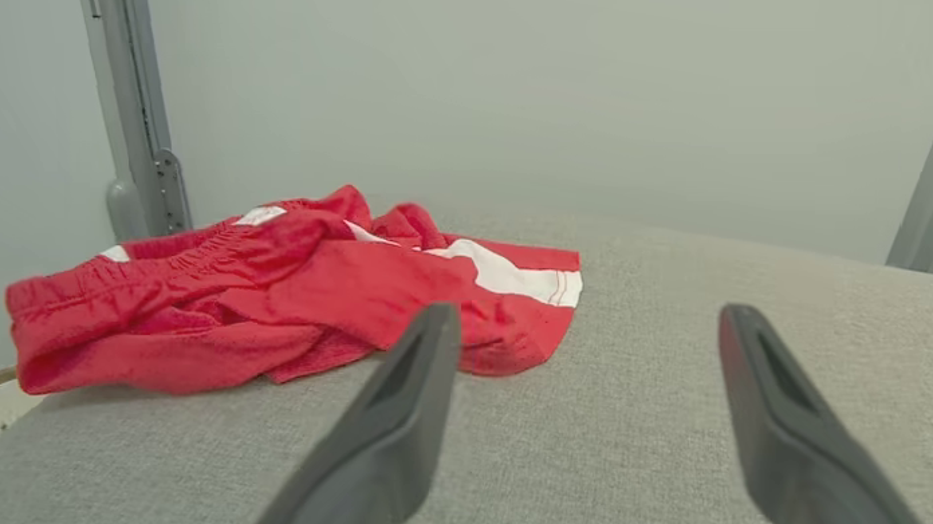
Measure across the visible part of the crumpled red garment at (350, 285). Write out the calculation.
True size ~ 30.5 cm
Endpoints: (6, 304), (581, 273)
Size in pixels = sqrt((581 - 6)**2 + (304 - 273)**2) = 576 px
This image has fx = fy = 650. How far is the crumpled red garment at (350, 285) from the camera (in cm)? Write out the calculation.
Depth = focal length * true size / size in pixels = 650 * 30.5 / 576 = 34.4 cm
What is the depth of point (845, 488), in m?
0.071
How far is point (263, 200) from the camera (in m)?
0.903
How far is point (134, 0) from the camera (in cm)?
76.2
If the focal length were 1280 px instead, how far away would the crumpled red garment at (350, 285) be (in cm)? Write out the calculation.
Depth = focal length * true size / size in pixels = 1280 * 30.5 / 576 = 67.8 cm
